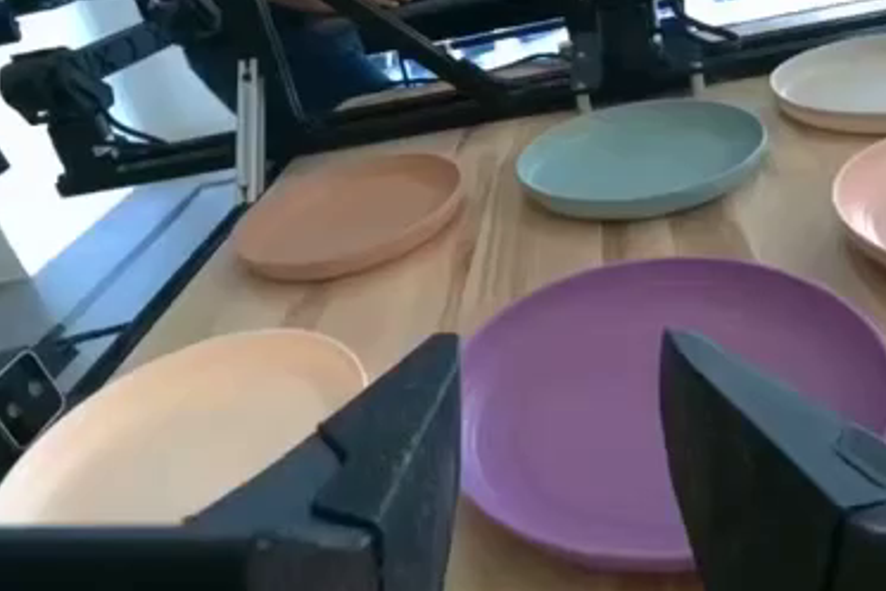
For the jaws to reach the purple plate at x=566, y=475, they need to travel 2.2cm to the right, 16.0cm down and 17.9cm forward.
